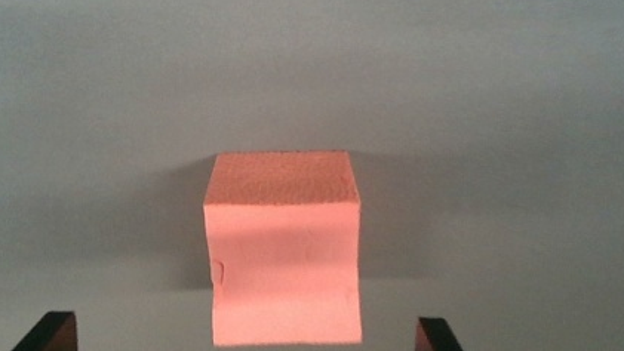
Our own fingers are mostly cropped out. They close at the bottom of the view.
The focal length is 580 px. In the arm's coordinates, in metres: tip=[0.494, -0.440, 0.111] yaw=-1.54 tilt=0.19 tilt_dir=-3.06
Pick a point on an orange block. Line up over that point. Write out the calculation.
Orange block: at (285, 245)
Going straight down, the gripper lands at: (254, 258)
Offset right in the picture ≈ 0.012 m
Offset up in the picture ≈ 0.006 m
Picture right, in the arm's axes = (cos(yaw), sin(yaw)) = (cos(-1.54), sin(-1.54)) = (0.031, -1.000)
Picture up, in the arm's axes = (-sin(yaw), cos(yaw)) = (1.000, 0.031)
Move = offset right × picture right + offset up × picture up = 0.012 × (0.031, -1.000) + 0.006 × (1.000, 0.031) = (0.006, -0.012) m
Goal = tip + move = (0.494, -0.440) + (0.006, -0.012) = (0.500, -0.452) m
Length of the move = √(0.006² + (-0.012)²) = 0.013 m
Lined up before moving (within 0.02 m)? 0.013 < 0.02, so yes
